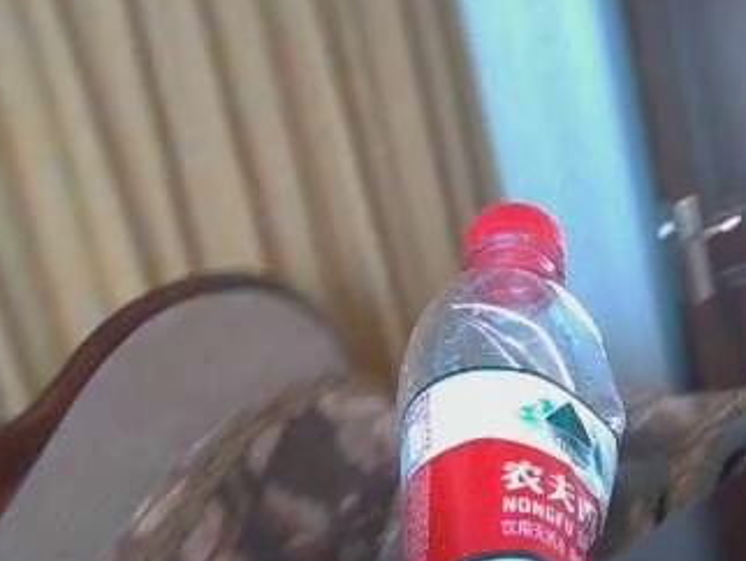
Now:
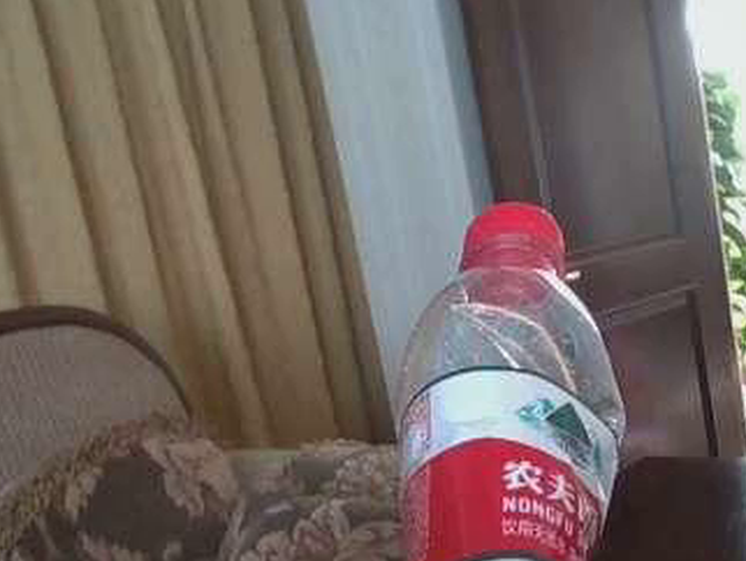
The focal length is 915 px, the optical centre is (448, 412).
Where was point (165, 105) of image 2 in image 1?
[315, 72]
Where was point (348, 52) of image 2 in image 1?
[494, 6]
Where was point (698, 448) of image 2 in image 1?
out of view
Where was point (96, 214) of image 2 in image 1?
[255, 182]
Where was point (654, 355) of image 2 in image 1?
out of view
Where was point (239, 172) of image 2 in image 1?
[386, 134]
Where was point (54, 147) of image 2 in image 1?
[215, 119]
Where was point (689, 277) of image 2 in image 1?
out of view
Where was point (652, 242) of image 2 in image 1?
out of view
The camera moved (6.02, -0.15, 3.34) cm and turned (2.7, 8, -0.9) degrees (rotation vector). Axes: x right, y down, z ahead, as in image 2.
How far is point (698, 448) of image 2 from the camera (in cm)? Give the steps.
Same point in image 1: out of view, so can't triangulate
Depth by eye ≈ 254.9 cm
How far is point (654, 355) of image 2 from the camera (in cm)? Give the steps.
Same point in image 1: out of view, so can't triangulate
Depth by eye ≈ 244.7 cm
